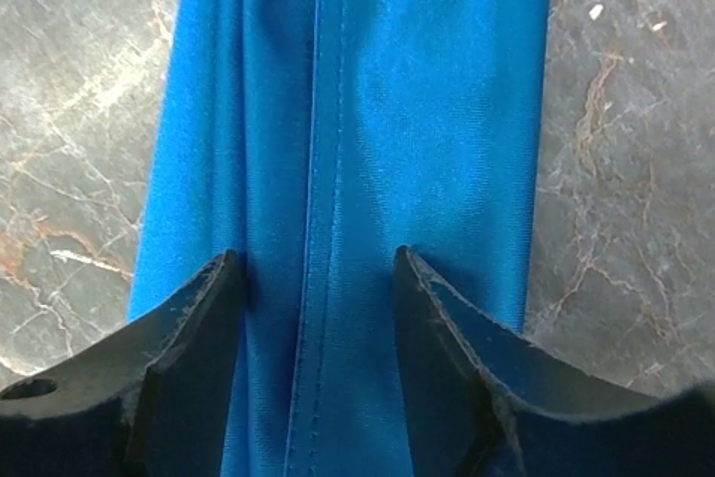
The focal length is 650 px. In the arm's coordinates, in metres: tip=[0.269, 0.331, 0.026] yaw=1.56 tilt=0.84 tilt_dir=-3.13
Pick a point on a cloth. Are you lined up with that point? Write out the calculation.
Cloth: at (346, 150)
Going straight down, the gripper lands at: (317, 261)
Offset right in the picture ≈ 0.007 m
Offset up in the picture ≈ 0.027 m
Picture right, in the arm's axes = (cos(yaw), sin(yaw)) = (cos(1.56), sin(1.56)) = (0.011, 1.000)
Picture up, in the arm's axes = (-sin(yaw), cos(yaw)) = (-1.000, 0.011)
Move = offset right × picture right + offset up × picture up = 0.007 × (0.011, 1.000) + 0.027 × (-1.000, 0.011) = (-0.027, 0.007) m
Target = tip + move = (0.269, 0.331) + (-0.027, 0.007) = (0.242, 0.338) m
Length of the move = √((-0.027)² + 0.007²) = 0.028 m
Lined up (within 0.02 m)? 0.028 ≥ 0.02, so no
